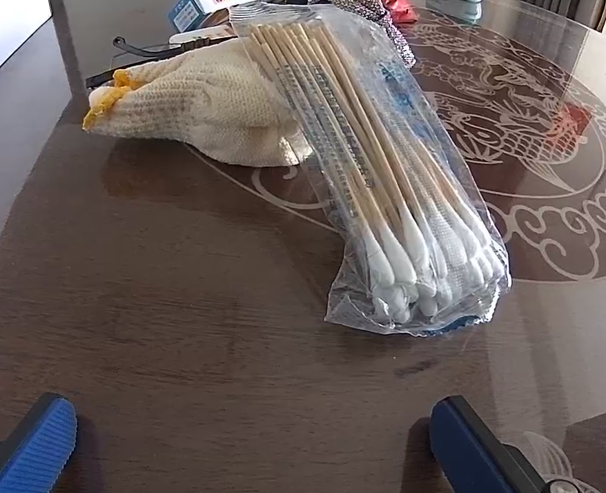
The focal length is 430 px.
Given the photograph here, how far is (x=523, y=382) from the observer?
0.411 feet

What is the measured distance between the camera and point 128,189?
164 millimetres

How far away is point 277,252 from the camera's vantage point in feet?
0.489

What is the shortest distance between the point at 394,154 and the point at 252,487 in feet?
0.353

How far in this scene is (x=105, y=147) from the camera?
0.181 metres

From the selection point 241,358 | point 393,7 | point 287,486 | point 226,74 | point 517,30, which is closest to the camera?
point 287,486

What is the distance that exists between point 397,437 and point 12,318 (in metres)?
0.131

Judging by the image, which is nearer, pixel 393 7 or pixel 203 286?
pixel 203 286

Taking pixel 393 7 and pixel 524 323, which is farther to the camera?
pixel 393 7

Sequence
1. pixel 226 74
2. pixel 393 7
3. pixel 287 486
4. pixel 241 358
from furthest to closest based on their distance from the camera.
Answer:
pixel 393 7, pixel 226 74, pixel 241 358, pixel 287 486

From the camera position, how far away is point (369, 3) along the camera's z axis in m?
0.195

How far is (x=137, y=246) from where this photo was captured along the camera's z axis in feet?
0.476

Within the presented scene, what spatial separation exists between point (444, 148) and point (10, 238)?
0.169 m

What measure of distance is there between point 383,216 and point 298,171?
65 mm

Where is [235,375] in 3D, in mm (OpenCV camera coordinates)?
(-19, 37, 118)

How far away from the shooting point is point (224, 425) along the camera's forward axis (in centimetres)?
10.8

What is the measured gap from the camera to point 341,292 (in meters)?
0.120

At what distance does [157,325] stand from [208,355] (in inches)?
0.76

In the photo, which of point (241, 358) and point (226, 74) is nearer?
point (241, 358)

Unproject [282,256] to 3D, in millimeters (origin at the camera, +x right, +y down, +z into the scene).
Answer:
(-7, 4, 148)

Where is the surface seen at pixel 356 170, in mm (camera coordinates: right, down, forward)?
(17, -23, 128)

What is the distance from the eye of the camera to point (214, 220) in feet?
0.513

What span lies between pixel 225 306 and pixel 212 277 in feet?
0.040
